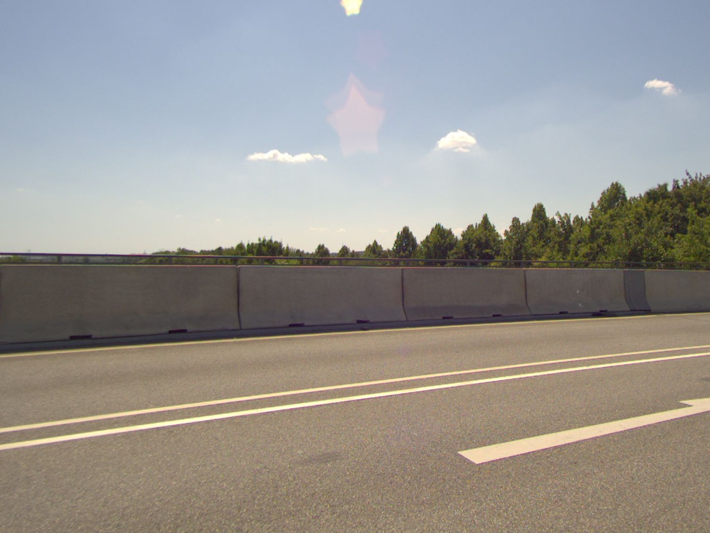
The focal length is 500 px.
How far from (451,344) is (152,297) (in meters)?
5.12

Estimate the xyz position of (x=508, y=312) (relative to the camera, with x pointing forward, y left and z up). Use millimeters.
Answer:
(11877, -3725, -1083)

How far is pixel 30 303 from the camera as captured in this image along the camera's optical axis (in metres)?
8.09

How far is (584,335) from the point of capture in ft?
29.8

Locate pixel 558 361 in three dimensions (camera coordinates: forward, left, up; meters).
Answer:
(6.81, -2.85, -1.28)

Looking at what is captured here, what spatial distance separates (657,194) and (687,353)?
29.0 m

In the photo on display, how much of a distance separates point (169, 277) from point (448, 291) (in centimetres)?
592

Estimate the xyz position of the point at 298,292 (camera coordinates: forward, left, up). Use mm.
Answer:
(9954, 1093, -499)

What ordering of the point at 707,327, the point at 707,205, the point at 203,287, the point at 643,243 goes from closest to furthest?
the point at 203,287
the point at 707,327
the point at 643,243
the point at 707,205

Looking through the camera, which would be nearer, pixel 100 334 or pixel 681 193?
pixel 100 334

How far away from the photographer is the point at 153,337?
8434mm

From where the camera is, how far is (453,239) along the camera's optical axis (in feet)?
203

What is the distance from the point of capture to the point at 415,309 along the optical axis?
1093 centimetres

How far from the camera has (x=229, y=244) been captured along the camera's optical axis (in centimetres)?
5602

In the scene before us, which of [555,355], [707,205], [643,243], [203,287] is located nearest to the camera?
[555,355]

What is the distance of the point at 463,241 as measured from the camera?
61848 millimetres

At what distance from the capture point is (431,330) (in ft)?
31.3

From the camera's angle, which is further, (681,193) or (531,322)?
(681,193)

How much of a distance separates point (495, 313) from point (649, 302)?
5.47m

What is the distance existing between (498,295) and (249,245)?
159 ft

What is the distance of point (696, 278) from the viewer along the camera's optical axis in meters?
14.6

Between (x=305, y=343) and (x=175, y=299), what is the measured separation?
8.51ft

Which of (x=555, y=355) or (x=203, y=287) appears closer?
(x=555, y=355)
